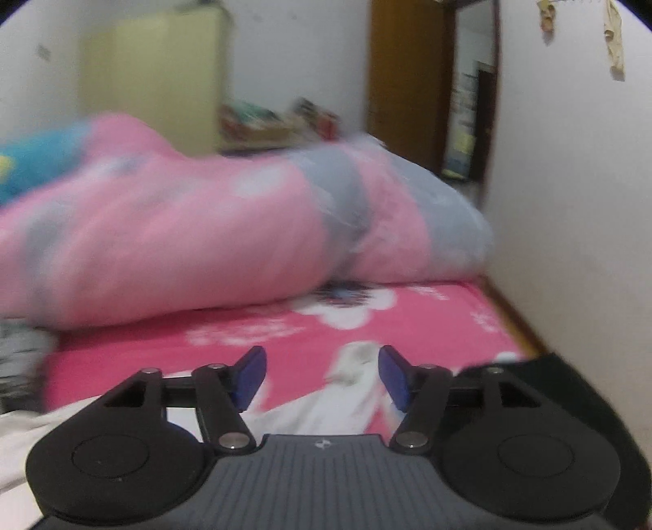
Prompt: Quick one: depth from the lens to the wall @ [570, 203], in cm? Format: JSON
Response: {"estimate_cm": 95.3}

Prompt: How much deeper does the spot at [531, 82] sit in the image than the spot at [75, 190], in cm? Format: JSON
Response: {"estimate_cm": 58.3}

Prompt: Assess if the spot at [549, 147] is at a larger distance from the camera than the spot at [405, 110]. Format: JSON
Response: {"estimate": false}

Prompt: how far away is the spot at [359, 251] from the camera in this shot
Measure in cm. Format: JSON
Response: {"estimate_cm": 62.3}

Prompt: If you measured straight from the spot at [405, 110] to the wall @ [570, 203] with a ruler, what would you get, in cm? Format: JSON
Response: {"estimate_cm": 133.2}

